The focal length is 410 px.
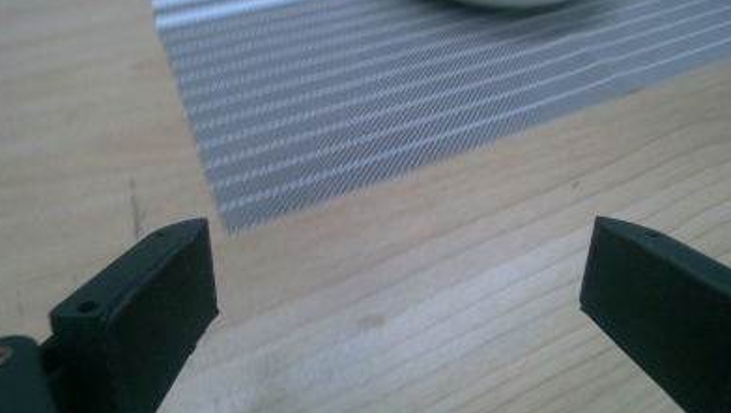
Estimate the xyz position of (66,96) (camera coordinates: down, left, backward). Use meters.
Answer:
(-0.056, 0.153, -0.202)

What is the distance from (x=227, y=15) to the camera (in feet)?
0.806

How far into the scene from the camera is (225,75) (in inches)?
8.50

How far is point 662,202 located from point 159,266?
206 millimetres

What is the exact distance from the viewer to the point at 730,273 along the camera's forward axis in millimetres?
71

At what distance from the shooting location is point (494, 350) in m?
0.146

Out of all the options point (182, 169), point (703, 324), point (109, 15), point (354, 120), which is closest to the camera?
point (703, 324)

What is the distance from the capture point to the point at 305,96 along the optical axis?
21.0 cm

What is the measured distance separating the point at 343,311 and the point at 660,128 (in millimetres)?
189

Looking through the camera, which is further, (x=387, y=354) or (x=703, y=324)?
(x=387, y=354)

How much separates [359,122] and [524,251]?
9.7 cm

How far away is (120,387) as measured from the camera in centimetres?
6.0

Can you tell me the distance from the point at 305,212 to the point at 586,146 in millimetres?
140

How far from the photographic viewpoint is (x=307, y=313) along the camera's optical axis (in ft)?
0.492

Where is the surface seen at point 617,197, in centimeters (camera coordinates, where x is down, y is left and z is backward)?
(-0.4, -11.4, -18.5)

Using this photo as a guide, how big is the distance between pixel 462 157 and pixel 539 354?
0.091 metres

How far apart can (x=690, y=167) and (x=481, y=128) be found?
101mm

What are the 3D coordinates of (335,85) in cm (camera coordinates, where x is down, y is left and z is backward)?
(-6.5, 1.6, -21.6)

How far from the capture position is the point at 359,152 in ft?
0.630

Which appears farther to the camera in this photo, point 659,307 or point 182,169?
point 182,169

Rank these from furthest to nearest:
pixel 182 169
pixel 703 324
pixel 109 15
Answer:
pixel 109 15 → pixel 182 169 → pixel 703 324

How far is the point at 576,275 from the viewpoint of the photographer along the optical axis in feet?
0.535

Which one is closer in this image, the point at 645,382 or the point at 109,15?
the point at 645,382
